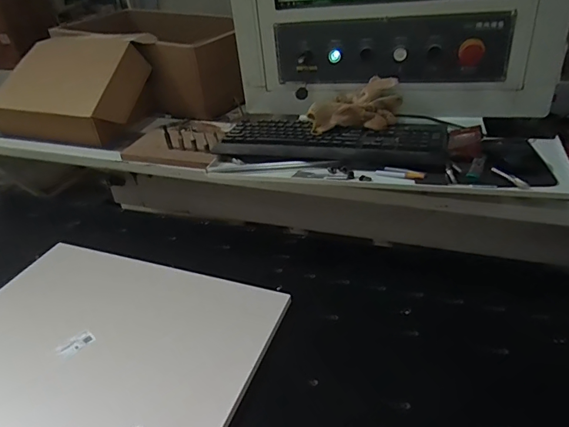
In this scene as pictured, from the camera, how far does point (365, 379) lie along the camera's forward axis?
0.692 metres

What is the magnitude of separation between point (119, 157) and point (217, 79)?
344mm

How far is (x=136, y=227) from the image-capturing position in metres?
1.100

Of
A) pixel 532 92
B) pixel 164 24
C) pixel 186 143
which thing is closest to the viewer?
pixel 532 92

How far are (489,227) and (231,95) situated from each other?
0.752 meters

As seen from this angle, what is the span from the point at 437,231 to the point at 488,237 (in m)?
0.142

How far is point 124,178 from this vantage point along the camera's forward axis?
1511 millimetres

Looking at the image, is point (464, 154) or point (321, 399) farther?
point (464, 154)

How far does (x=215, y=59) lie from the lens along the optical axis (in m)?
1.188

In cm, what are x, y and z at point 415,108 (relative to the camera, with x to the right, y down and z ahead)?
(25.8, -20.6, 87.1)

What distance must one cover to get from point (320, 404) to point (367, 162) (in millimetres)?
428

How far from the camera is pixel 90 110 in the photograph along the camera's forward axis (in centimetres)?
112.4

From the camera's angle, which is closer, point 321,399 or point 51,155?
point 321,399

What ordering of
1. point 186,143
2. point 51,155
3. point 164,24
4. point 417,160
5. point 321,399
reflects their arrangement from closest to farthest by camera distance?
point 321,399
point 417,160
point 186,143
point 51,155
point 164,24

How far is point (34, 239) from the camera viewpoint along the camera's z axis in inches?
43.23

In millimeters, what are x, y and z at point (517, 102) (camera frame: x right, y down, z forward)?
(500, -239, 951)

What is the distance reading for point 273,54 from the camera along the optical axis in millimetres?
969

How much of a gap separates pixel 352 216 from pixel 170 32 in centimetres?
103.9

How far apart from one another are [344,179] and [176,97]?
71.6cm

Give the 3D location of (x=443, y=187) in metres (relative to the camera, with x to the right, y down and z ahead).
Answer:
(0.259, -0.043, 0.723)

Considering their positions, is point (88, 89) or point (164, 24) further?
point (164, 24)

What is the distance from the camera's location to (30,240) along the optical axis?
1.097 metres

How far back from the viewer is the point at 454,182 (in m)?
0.739
